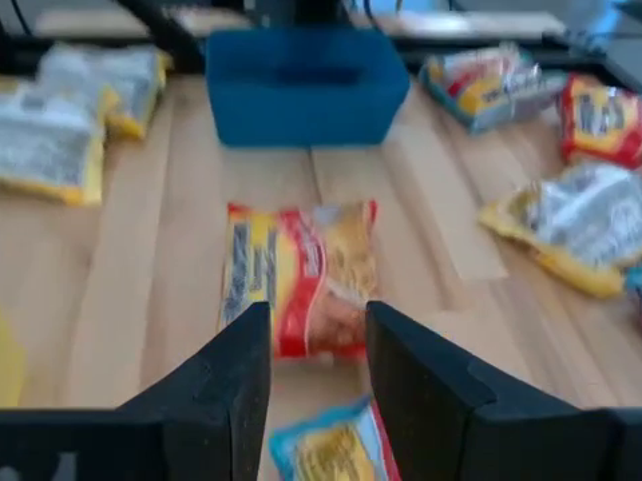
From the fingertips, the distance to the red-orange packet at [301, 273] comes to 16.1 centimetres.
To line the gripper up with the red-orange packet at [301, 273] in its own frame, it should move 0.1 centimetres right and 5.6 centimetres down.
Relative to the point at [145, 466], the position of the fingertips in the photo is higher.
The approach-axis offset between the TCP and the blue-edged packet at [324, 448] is 6.9 centimetres.
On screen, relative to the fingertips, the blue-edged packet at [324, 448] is lower.
